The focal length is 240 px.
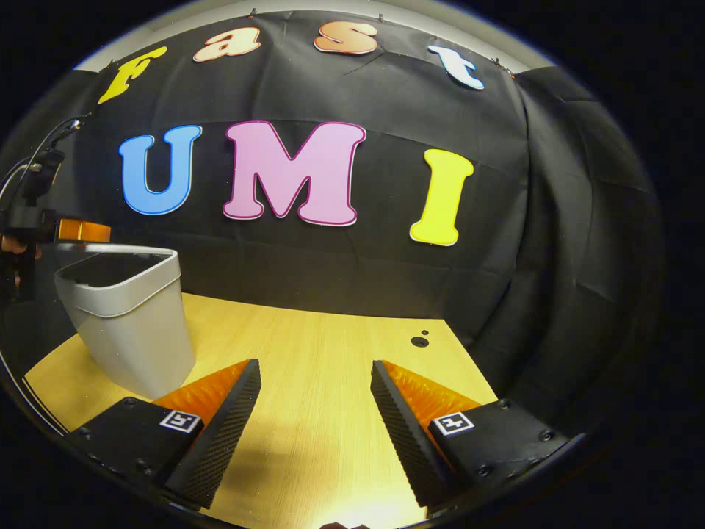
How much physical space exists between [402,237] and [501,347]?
1.977 feet

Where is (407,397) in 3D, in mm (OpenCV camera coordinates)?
(31, 73, 98)

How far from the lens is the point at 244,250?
56.0cm

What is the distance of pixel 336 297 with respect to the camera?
0.662 m

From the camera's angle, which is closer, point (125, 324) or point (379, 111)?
point (125, 324)

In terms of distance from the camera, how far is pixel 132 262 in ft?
0.961

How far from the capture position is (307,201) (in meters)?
0.517

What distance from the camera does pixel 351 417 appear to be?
13.52 inches

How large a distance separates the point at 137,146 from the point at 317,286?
2.391 feet

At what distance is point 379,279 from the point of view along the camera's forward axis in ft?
2.113

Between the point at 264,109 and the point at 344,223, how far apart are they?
15.10 inches

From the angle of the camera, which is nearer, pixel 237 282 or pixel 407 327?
pixel 237 282

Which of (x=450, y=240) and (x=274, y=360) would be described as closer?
(x=274, y=360)

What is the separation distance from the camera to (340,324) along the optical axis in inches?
25.58

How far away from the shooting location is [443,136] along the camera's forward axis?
0.496m

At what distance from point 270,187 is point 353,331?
0.475 meters

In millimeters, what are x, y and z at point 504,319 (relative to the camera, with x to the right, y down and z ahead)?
(565, 210, 697)

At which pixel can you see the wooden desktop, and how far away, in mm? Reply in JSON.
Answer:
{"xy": [307, 345], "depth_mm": 536}
